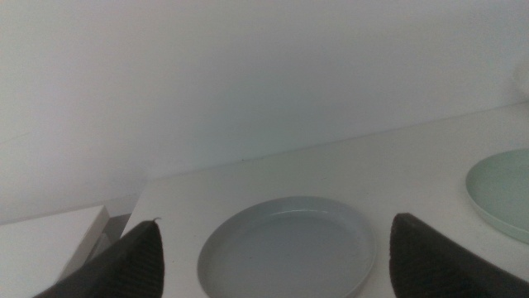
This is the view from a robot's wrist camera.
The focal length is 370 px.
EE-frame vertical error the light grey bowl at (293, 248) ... down 179 mm
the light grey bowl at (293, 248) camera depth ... 415 mm
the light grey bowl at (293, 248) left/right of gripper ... right
